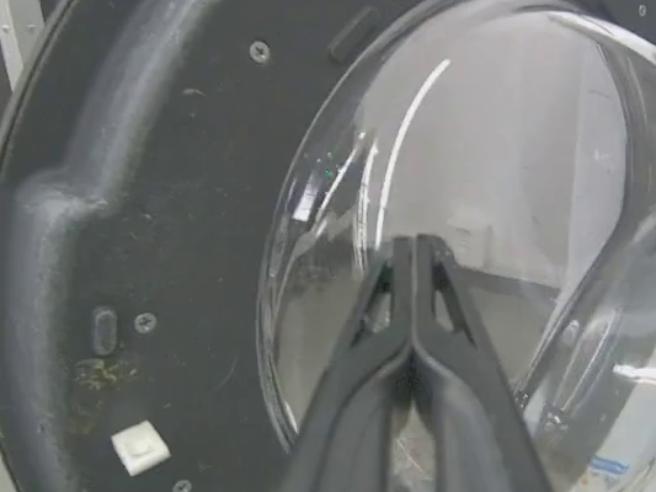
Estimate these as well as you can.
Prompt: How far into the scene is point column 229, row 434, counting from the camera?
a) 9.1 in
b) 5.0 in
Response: a

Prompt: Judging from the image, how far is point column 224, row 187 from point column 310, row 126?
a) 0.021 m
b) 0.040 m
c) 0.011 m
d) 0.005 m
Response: b

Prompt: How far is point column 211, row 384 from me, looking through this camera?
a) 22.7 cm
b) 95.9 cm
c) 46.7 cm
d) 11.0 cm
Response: a

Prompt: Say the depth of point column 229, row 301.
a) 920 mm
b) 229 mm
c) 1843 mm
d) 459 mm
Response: b

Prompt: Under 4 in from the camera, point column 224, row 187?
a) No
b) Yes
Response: a

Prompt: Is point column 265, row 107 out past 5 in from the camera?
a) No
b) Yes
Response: b

